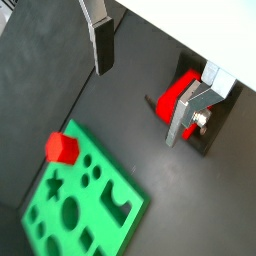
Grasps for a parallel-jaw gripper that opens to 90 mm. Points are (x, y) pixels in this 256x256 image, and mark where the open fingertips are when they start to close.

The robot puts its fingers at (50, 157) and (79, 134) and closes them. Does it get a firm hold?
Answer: Yes

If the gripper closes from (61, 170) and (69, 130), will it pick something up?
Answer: Yes

